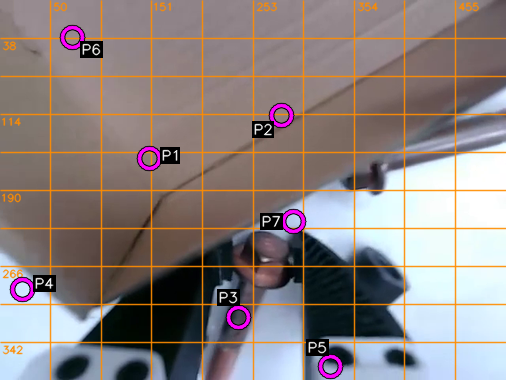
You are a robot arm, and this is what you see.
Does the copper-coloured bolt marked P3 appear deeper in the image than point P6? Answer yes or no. Yes
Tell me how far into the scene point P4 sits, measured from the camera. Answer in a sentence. The z-distance from the camera to point P4 is 14.7 cm.
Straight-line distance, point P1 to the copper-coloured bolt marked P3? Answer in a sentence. A string stretched from point P1 to the copper-coloured bolt marked P3 would measure 6.9 cm.
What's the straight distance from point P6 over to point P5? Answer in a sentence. Going straight from point P6 to point P5 covers 11.4 cm.
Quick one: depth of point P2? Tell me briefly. The depth at point P2 is 11.7 cm.
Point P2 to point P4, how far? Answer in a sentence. The direct distance between point P2 and point P4 works out to 12.7 cm.
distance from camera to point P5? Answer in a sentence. The range from the camera to point P5 is 7.4 cm.
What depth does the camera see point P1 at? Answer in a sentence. In this image, the depth of point P1 is roughly 12.5 cm.
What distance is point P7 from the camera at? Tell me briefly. Point P7 appears at a camera distance of 12.9 cm.
